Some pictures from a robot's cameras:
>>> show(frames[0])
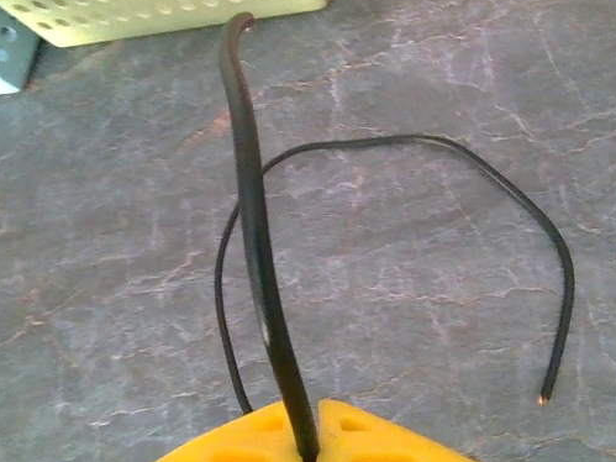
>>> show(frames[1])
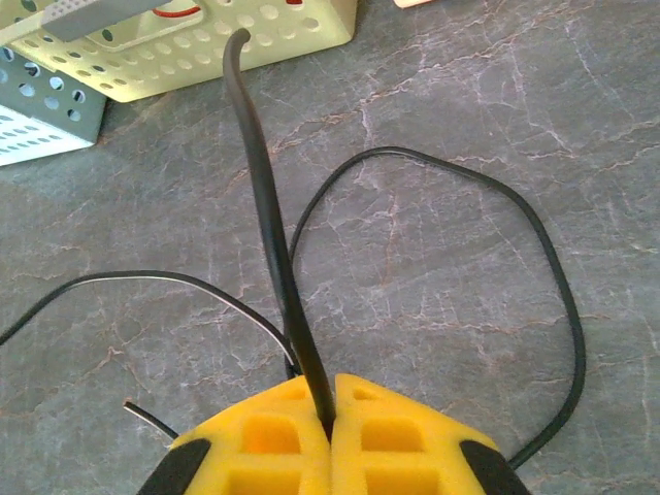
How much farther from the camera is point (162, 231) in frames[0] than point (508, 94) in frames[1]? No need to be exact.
3 in.
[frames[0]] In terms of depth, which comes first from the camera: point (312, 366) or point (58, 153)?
Point (312, 366).
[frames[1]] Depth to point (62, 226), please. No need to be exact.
Approx. 12 in.
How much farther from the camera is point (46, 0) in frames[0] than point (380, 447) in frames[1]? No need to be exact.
8 in.
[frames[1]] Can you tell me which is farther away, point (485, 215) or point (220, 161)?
Point (220, 161).
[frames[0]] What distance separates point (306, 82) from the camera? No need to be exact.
Approx. 9 in.
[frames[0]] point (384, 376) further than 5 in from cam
Yes.
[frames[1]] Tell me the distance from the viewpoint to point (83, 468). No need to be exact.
Approx. 9 in.
